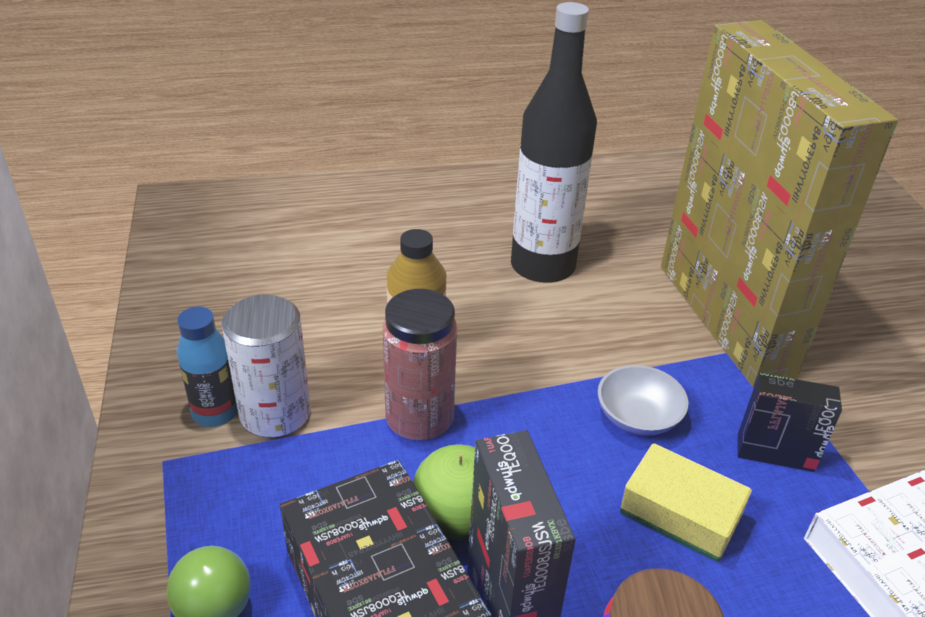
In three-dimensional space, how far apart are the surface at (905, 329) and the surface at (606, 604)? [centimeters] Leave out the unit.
49.9

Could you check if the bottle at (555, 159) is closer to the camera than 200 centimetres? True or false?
true

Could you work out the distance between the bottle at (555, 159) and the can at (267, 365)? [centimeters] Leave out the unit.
35.8

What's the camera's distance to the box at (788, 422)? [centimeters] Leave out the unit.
77.7

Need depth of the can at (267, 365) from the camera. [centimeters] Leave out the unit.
75.6

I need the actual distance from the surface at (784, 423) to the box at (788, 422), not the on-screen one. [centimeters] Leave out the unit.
0.4

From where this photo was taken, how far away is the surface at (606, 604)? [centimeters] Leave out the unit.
70.1

